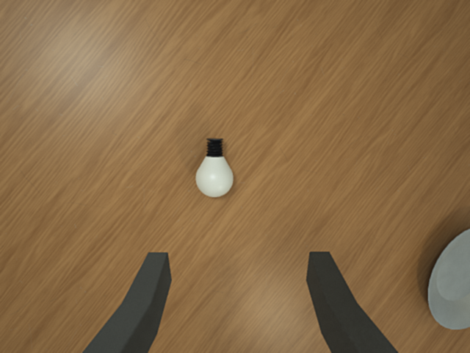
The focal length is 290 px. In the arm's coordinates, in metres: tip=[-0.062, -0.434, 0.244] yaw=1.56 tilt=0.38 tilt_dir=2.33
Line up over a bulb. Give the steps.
Bulb: at (214, 170)
Spot straight below the gripper: (190, 185)
Error right in the picture ≈ 0.019 m
Error up in the picture ≈ 0.018 m
Picture right, in the arm's axes = (cos(yaw), sin(yaw)) = (cos(1.56), sin(1.56)) = (0.011, 1.000)
Picture up, in the arm's axes = (-sin(yaw), cos(yaw)) = (-1.000, 0.011)
Move = error right × picture right + error up × picture up = 0.019 × (0.011, 1.000) + 0.018 × (-1.000, 0.011) = (-0.018, 0.019) m
New position = tip + move = (-0.062, -0.434) + (-0.018, 0.019) = (-0.080, -0.415) m
Distance to move = √((-0.018)² + 0.019²) = 0.026 m
Lined up already (within 0.02 m)? 0.026 ≥ 0.02, so no
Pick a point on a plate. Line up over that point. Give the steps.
Plate: at (452, 284)
Spot straight below the gripper: (190, 185)
Error right in the picture ≈ 0.369 m
Error up in the picture ≈ -0.171 m
Picture right, in the arm's axes = (cos(yaw), sin(yaw)) = (cos(1.56), sin(1.56)) = (0.011, 1.000)
Picture up, in the arm's axes = (-sin(yaw), cos(yaw)) = (-1.000, 0.011)
Move = error right × picture right + error up × picture up = 0.369 × (0.011, 1.000) + (-0.171) × (-1.000, 0.011) = (0.175, 0.367) m
New position = tip + move = (-0.062, -0.434) + (0.175, 0.367) = (0.113, -0.067) m
Distance to move = √(0.175² + 0.367²) = 0.407 m
Lined up already (within 0.02 m)? 0.407 ≥ 0.02, so no
